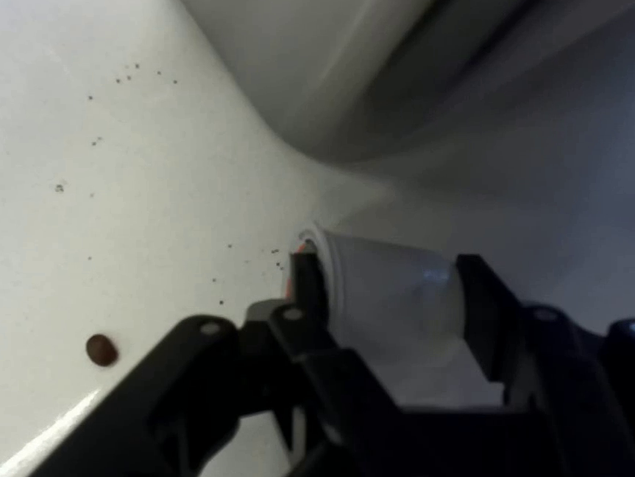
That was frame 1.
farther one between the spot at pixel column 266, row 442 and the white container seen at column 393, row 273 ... spot at pixel column 266, row 442
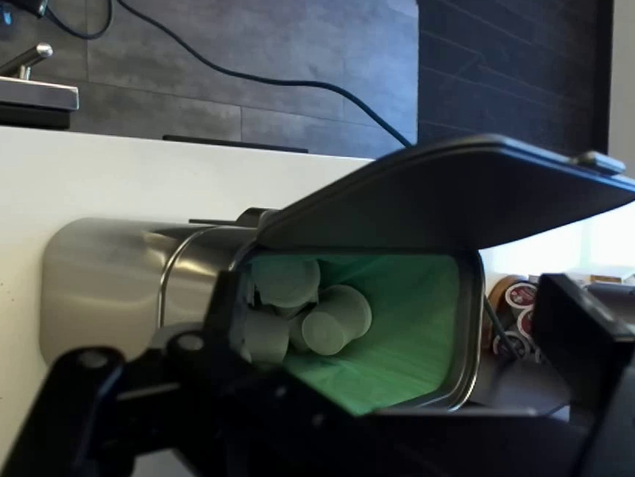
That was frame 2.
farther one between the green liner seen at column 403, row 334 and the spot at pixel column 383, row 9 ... spot at pixel column 383, row 9
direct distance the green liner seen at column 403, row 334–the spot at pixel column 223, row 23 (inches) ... 52.5
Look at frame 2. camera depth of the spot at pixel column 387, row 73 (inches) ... 82.9
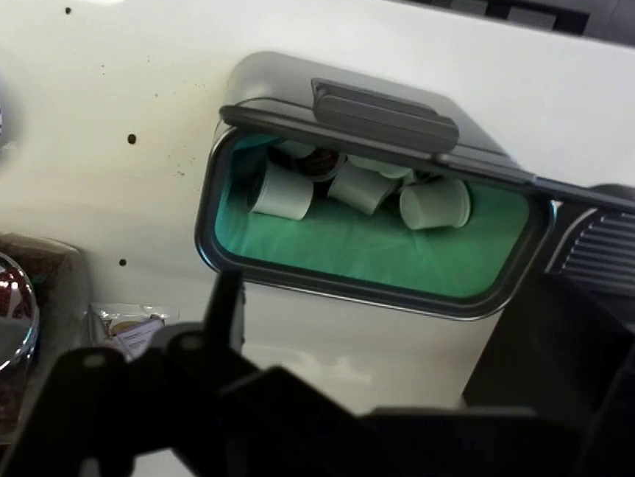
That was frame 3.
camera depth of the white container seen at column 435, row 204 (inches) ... 18.9
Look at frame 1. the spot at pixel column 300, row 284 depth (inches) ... 5.7
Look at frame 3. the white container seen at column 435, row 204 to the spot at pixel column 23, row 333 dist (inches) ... 15.3
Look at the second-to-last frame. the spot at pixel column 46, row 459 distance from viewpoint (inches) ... 3.2
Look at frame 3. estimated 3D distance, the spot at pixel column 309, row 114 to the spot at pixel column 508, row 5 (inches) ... 24.6
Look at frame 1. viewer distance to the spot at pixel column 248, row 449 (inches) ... 7.2
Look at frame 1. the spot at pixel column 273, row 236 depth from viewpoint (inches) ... 7.4
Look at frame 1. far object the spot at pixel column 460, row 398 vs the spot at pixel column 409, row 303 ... spot at pixel column 460, row 398
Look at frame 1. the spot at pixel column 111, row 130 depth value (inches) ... 7.0
